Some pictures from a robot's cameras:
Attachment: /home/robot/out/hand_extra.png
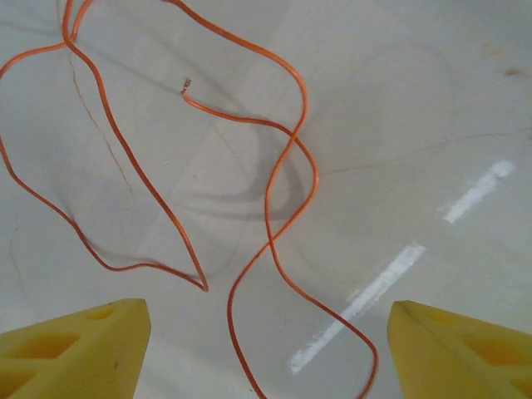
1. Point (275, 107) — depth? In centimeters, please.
~14.0 centimeters
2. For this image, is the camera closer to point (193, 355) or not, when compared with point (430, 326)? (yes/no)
no
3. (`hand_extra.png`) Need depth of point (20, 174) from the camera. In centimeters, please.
~18.3 centimeters
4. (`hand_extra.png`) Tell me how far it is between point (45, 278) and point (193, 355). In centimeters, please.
~10.4 centimeters
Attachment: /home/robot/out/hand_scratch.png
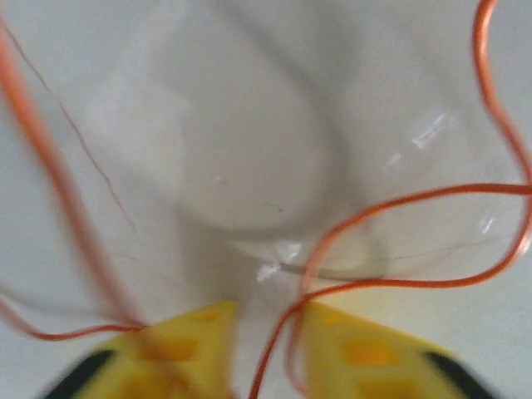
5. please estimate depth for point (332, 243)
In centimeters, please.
~8.1 centimeters
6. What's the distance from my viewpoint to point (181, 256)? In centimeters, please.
~8.5 centimeters
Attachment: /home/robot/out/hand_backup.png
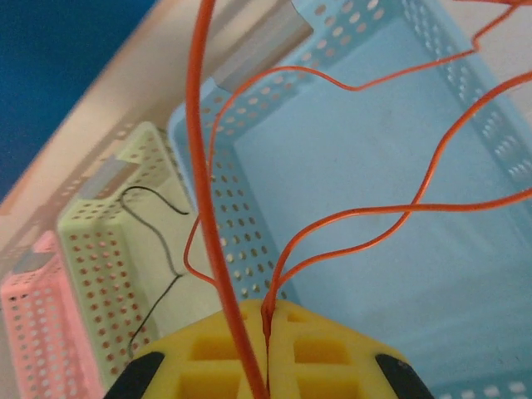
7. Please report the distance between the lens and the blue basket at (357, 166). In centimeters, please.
~27.2 centimeters
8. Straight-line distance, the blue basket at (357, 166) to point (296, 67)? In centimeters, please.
~9.5 centimeters
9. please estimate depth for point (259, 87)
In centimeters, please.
~27.4 centimeters
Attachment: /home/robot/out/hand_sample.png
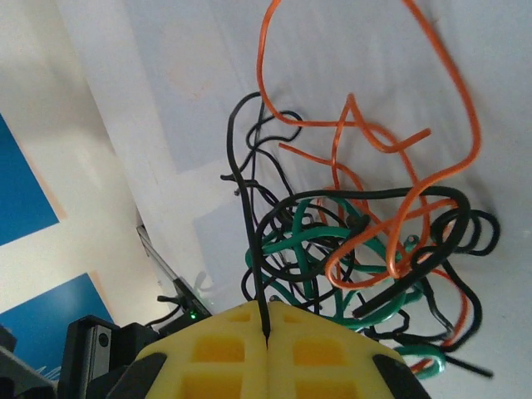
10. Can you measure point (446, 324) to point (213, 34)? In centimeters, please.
~16.6 centimeters
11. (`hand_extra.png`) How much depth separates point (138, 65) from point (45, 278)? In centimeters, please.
~5.0 centimeters
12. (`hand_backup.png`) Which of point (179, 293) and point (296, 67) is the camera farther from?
point (179, 293)
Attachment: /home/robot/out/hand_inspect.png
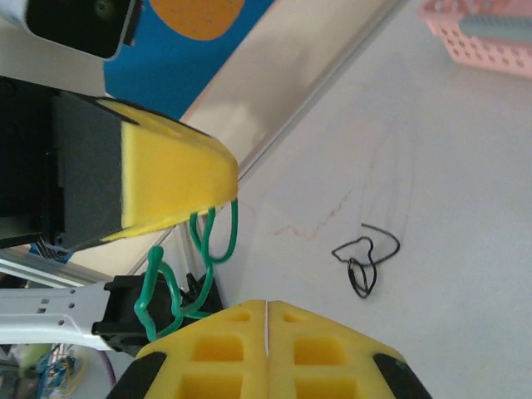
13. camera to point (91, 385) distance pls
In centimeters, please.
~61.4 centimeters
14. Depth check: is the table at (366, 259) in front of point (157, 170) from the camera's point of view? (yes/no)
no
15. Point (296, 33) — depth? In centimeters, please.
~57.3 centimeters
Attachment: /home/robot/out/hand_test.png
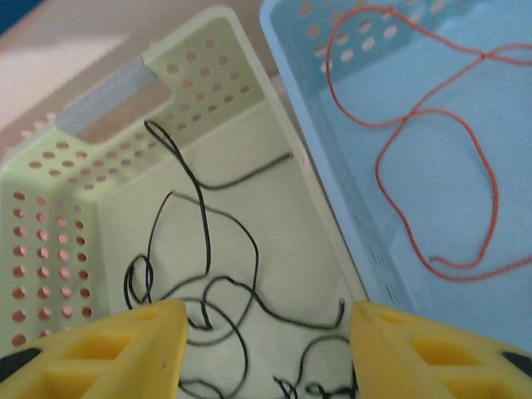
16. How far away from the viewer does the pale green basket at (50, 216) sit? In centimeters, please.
~25.7 centimeters
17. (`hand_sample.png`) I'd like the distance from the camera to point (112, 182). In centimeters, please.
~65.7 centimeters
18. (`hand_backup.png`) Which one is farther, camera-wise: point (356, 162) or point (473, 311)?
point (356, 162)
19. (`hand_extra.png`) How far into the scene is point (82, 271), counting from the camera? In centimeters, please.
~19.1 centimeters
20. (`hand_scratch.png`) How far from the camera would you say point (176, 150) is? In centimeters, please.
~7.2 centimeters
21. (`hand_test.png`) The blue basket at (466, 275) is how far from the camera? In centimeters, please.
~16.9 centimeters
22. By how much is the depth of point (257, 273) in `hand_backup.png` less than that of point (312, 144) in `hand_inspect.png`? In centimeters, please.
21.2 centimeters
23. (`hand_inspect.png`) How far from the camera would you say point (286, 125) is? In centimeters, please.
~59.6 centimeters
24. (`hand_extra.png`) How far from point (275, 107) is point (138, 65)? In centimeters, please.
~6.7 centimeters
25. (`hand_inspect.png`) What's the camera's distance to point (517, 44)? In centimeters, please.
~26.7 centimeters
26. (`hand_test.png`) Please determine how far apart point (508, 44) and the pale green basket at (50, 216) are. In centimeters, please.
~33.7 centimeters
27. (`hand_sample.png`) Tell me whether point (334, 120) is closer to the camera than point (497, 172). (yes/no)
no
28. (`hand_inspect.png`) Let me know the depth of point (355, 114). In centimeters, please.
~45.7 centimeters
